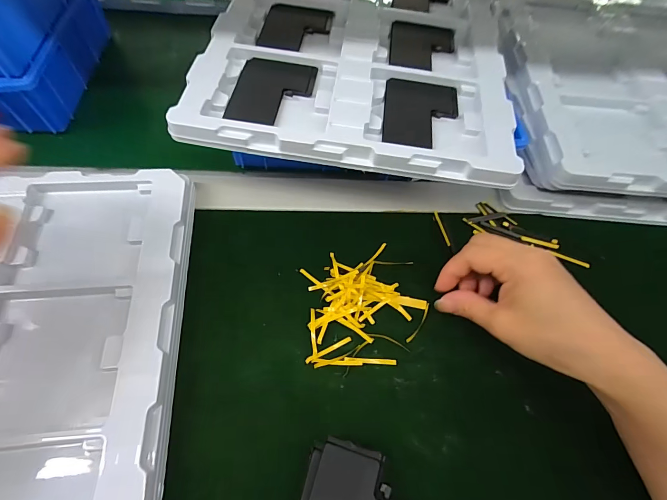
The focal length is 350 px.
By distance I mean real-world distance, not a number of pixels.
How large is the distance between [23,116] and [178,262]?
23.0 cm

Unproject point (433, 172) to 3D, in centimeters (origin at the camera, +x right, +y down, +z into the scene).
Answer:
(7.9, -6.1, 27.6)

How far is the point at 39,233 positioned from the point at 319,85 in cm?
26.4

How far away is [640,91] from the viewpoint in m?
0.383

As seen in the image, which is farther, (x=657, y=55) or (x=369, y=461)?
(x=657, y=55)

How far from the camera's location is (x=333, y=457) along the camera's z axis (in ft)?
0.727

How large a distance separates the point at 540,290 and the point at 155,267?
27.2 cm

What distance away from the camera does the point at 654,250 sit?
494mm

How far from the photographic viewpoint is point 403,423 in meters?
0.249

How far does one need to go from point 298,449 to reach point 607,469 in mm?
209

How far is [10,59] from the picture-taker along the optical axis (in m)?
0.291

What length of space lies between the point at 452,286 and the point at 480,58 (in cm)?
23.4

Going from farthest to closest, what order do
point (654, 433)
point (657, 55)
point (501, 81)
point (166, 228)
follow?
point (657, 55) > point (501, 81) > point (166, 228) > point (654, 433)

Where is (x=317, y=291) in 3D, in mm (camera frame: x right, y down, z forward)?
(-13, 34, 292)

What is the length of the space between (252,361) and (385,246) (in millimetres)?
150

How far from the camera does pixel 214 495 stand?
21.8cm

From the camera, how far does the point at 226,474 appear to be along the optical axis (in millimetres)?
223

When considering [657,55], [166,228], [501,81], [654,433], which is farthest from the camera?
[657,55]

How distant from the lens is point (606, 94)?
386 mm

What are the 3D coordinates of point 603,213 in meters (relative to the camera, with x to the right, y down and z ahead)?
(0.270, -0.037, 0.348)

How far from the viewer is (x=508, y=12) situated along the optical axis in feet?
1.425

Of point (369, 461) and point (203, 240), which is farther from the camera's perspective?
point (203, 240)

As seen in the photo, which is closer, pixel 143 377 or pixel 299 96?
pixel 143 377
